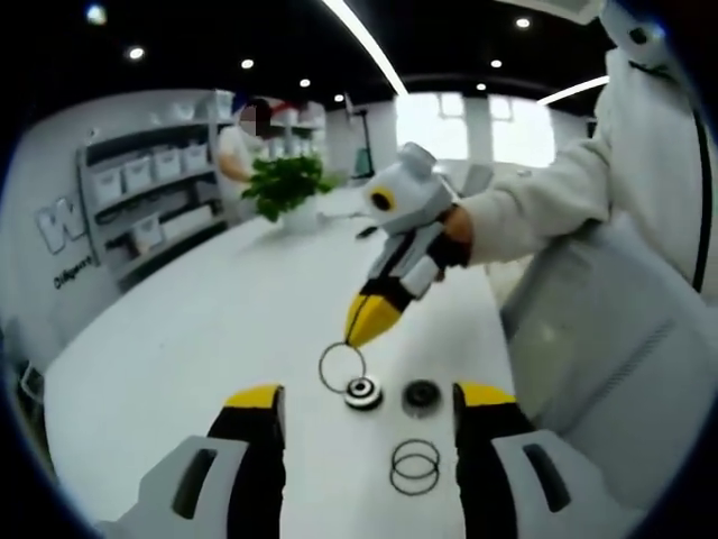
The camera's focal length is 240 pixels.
> how much farther is pixel (429,74) compared to pixel (360,304)
I need it in cm. Number only.
294
> Which is farther out, pixel (278,103) or pixel (375,425)?
pixel (278,103)
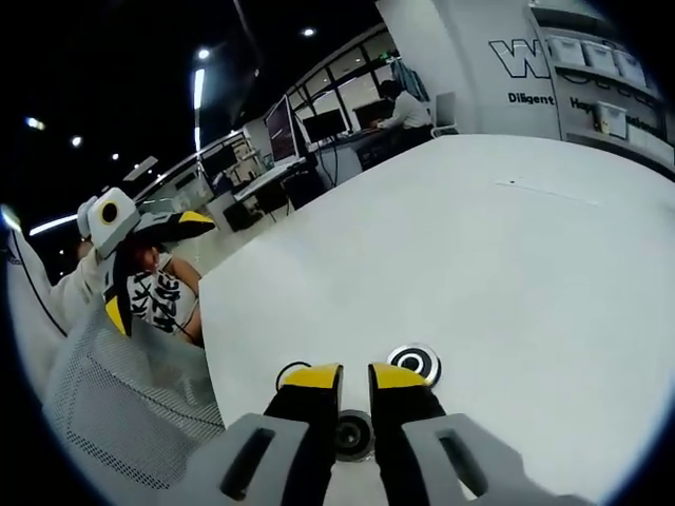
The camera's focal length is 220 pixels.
> how much farther is pixel (335,212) compared to pixel (458,356)
I need it in cm. Number only.
34
> Which is farther out, pixel (385,162) or pixel (470,102)?
pixel (470,102)
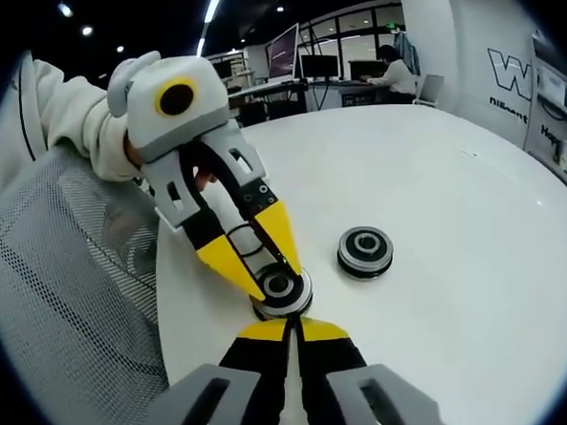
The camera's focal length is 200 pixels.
> how much farther is pixel (158,73) compared to pixel (386,382)
I need it in cm. Number only.
5
> Which is farther out, pixel (182,332) or pixel (380,221)?
pixel (380,221)
